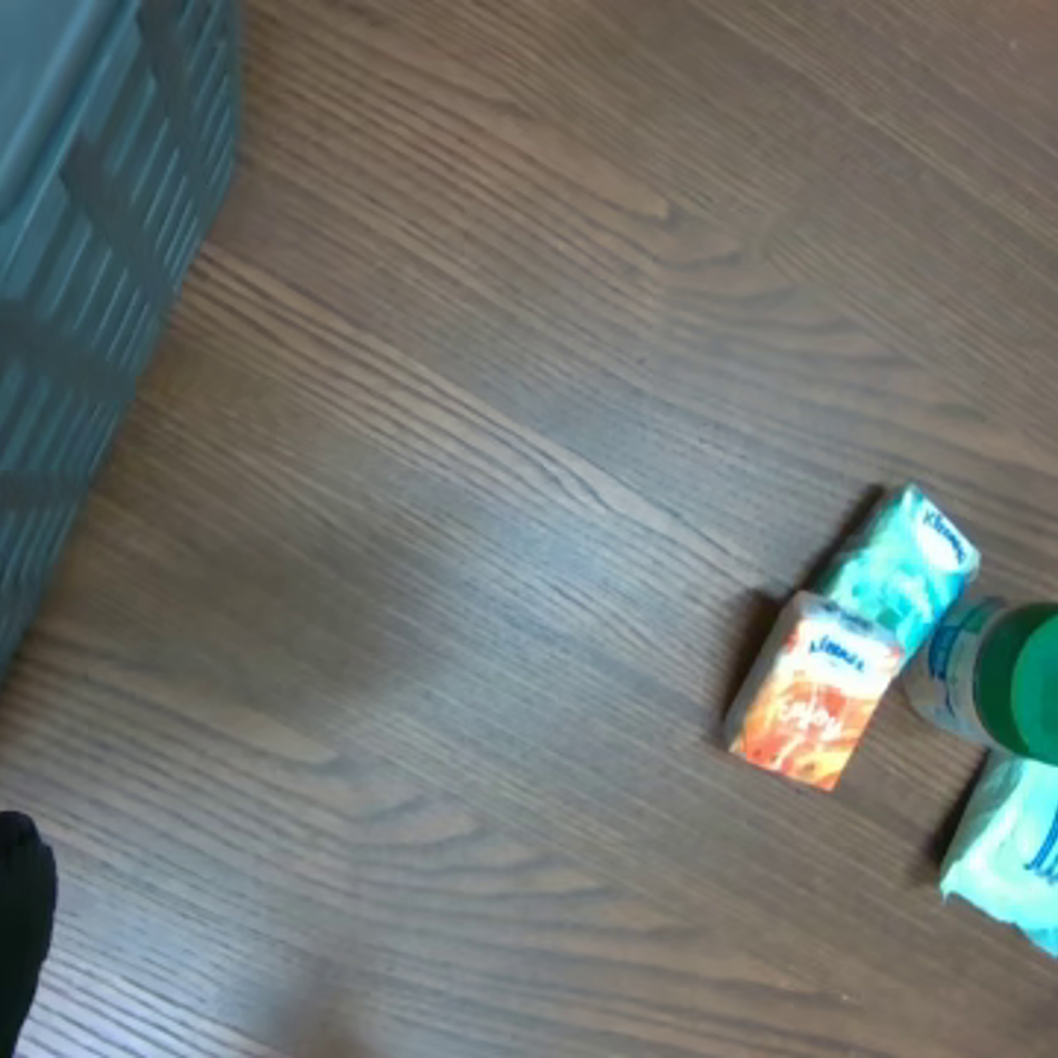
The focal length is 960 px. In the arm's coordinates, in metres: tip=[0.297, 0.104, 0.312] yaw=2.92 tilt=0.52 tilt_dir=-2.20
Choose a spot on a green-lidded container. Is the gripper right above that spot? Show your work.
Green-lidded container: pixel (1024, 677)
Going straight down, the gripper lands at: (392, 620)
Offset right in the picture ≈ 0.243 m
Offset up in the picture ≈ -0.017 m
Picture right, in the arm's axes = (cos(yaw), sin(yaw)) = (cos(2.92), sin(2.92)) = (-0.976, 0.220)
Picture up, in the arm's axes = (-sin(yaw), cos(yaw)) = (-0.220, -0.976)
Move = offset right · picture right + offset up · picture up = 0.243 · (-0.976, 0.220) + (-0.017) · (-0.220, -0.976) = (-0.233, 0.070) m
Goal = tip + move = (0.297, 0.104) + (-0.233, 0.070) = (0.064, 0.174) m
Length of the move = √((-0.233)² + 0.070²) = 0.243 m
Lined up (within 0.02 m)? 0.243 ≥ 0.02, so no
